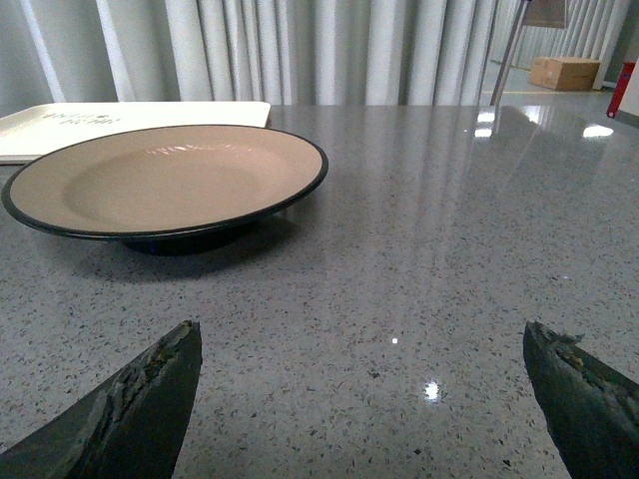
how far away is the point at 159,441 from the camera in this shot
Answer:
8.0 cm.
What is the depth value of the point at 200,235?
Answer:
22.8 cm.
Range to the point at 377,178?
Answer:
41.1 cm.
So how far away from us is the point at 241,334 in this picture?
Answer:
20.9 cm.
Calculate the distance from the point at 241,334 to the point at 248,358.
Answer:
1.8 cm.
